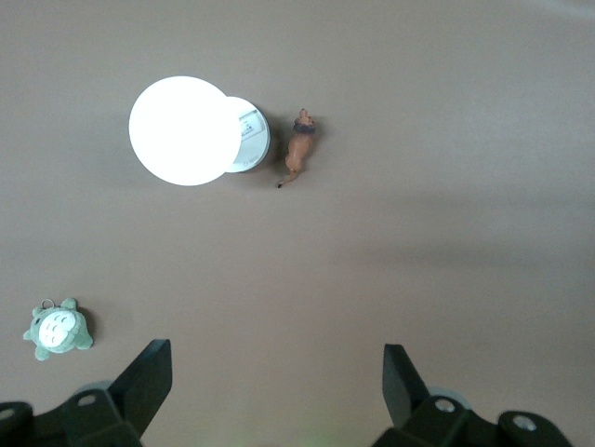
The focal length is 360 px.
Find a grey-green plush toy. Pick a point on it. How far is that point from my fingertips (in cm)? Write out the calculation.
Where the fingertips would meet: pixel (277, 364), depth: about 16.4 cm
Grey-green plush toy: pixel (56, 328), depth: about 61.4 cm
Forward = object depth - fingertip depth = 61.4 - 16.4 = 45.0 cm
Right of the fingertips: about -41.0 cm
Down from the fingertips: about 11.1 cm
Straight-line distance = sqrt(forward^2 + right^2 + down^2) = sqrt(45.0^2 + (-41.0)^2 + 11.1^2) = 61.9 cm
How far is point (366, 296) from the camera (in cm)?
64.9
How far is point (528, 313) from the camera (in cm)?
64.6
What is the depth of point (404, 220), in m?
0.622
